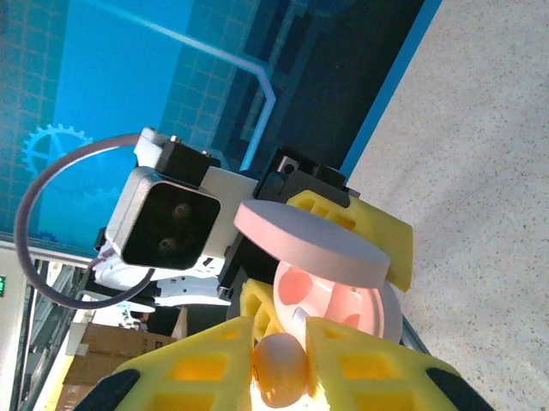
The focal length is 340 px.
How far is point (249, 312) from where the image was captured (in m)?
0.16

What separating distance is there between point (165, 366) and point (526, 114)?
48.1cm

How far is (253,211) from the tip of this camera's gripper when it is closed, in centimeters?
3.8

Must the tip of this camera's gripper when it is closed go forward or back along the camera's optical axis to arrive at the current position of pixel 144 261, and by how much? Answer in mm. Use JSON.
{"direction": "forward", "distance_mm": 60}

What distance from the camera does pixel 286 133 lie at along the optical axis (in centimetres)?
74.9

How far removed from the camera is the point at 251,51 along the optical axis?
0.66 meters

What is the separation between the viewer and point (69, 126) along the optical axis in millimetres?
668

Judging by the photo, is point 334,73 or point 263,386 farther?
point 334,73

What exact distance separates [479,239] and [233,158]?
512mm

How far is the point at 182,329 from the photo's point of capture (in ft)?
6.93

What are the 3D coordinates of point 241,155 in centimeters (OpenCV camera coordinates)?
(-7.7, -12.0, 75.5)

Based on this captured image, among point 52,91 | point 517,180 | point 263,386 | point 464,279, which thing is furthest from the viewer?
point 52,91

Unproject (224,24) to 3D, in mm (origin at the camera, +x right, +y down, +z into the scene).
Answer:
(-97, -350, 630)

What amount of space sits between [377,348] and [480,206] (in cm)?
42.2

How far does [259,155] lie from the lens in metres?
0.76

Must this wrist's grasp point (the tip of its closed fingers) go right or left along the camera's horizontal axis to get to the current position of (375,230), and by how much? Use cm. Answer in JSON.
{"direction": "right", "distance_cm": 3.6}

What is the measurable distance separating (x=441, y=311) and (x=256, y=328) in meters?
0.36

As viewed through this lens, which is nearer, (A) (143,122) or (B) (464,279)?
(B) (464,279)

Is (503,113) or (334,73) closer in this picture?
(503,113)

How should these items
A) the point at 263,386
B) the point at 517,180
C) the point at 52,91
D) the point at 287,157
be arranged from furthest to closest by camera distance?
the point at 52,91, the point at 517,180, the point at 287,157, the point at 263,386

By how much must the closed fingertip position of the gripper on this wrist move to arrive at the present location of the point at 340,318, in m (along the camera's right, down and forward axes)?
(0.021, 0.004, 0.023)

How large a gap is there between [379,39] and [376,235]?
0.69m

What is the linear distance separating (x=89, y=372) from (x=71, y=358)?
15.7cm

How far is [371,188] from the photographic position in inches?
25.50

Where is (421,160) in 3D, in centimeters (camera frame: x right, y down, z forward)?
(23.5, -7.8, 53.9)

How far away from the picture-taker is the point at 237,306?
16.9 cm

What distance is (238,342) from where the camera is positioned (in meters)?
0.07
